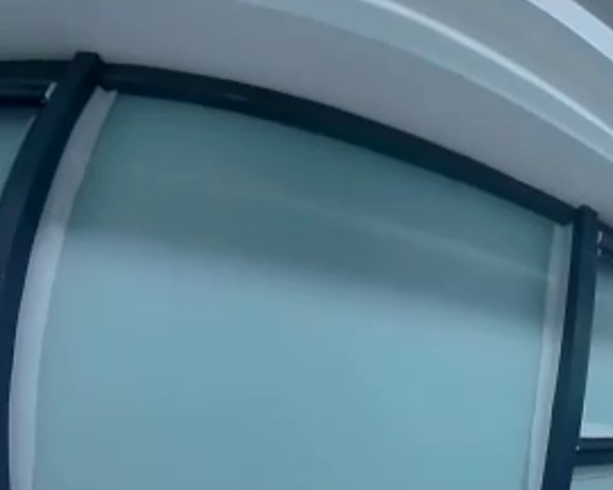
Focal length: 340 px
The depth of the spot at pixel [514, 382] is 864 mm.
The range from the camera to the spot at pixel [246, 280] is 938 mm.
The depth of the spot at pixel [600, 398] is 827 mm.
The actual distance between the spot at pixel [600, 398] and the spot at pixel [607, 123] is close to 993 mm.
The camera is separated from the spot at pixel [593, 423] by 801 mm.
